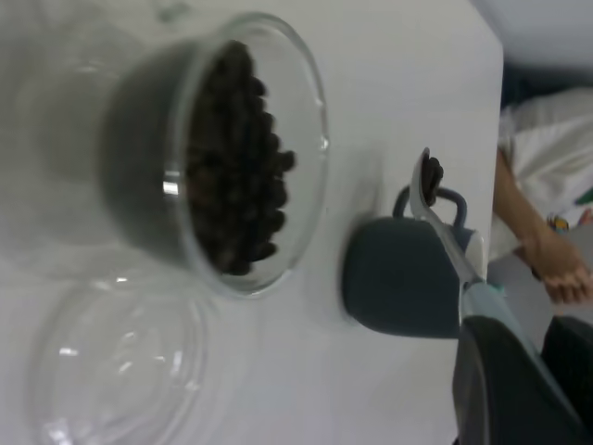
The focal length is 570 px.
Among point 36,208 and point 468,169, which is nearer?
point 36,208

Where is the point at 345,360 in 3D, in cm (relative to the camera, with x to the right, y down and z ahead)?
(3.4, 10.5, 45.5)

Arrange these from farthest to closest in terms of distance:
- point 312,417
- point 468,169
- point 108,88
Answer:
point 468,169
point 312,417
point 108,88

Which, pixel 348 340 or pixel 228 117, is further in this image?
pixel 348 340

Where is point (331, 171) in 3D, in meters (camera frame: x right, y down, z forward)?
(0.020, -0.041, 0.408)

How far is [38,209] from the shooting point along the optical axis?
0.665ft

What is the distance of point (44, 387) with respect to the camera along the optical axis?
0.694 feet

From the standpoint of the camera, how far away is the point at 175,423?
0.912 ft

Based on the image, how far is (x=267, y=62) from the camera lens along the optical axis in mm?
194

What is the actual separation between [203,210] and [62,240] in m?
0.08

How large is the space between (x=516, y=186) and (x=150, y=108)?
1199 millimetres

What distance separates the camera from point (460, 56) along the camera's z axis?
2.279ft

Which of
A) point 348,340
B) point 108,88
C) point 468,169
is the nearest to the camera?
point 108,88

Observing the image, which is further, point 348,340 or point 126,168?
point 348,340

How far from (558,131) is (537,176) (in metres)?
0.11

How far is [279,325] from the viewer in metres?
0.36

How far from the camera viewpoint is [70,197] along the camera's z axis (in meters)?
0.21

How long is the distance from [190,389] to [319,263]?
0.15 m

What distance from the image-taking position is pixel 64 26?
206mm

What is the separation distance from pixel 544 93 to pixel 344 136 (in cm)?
99.8

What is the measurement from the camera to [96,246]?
0.743 ft

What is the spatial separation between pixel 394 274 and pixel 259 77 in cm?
24.0

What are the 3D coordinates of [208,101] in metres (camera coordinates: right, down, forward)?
(-0.026, -0.036, 0.160)
